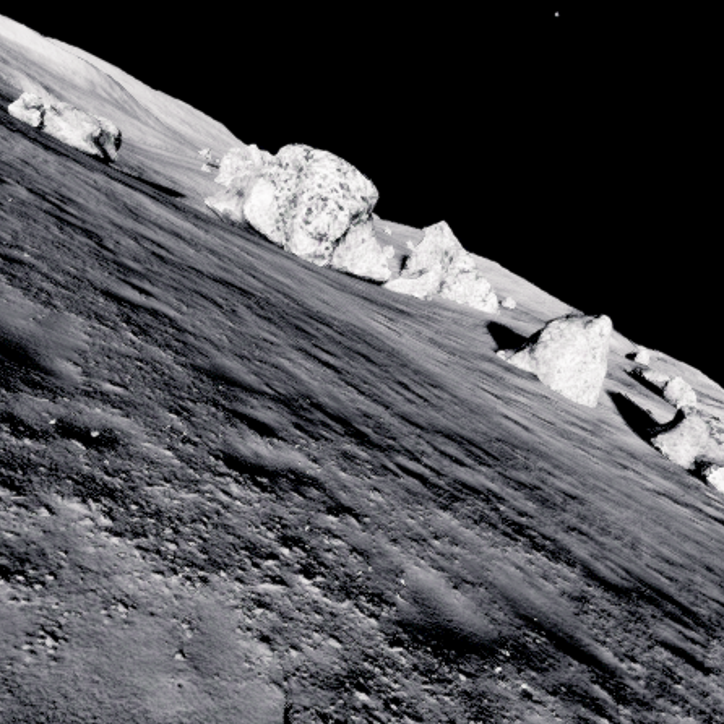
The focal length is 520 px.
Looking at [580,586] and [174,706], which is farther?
[580,586]

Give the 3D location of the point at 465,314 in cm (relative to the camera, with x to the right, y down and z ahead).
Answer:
(903, -420, 4378)

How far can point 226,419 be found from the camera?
18.6 feet

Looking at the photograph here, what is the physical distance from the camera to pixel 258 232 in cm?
3794

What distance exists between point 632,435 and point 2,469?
84.9 ft

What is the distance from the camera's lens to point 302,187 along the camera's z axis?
34.3 metres

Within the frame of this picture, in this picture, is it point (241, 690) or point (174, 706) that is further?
point (241, 690)

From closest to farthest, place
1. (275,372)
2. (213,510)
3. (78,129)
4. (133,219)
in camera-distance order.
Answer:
(213,510) → (275,372) → (133,219) → (78,129)

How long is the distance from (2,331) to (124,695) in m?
3.73

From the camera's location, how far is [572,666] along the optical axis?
15.1ft

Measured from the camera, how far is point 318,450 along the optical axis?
20.2 ft

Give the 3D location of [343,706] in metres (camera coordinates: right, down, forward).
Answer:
(-0.08, 1.86, 2.98)

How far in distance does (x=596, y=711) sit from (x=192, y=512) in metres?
3.52

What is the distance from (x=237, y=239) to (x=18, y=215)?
53.5 ft

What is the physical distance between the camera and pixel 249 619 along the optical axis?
3230 mm

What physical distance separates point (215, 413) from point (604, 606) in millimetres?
5173

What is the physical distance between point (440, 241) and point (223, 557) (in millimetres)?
53204

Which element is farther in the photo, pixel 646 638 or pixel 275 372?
pixel 275 372

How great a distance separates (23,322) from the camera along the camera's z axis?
5.40 meters

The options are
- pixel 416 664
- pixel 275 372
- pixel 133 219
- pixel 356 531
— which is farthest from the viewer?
pixel 133 219

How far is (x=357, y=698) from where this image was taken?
10.1 feet

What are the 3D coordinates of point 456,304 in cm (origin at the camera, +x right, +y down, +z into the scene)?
(924, -559, 4858)

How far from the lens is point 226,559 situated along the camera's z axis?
3.62m
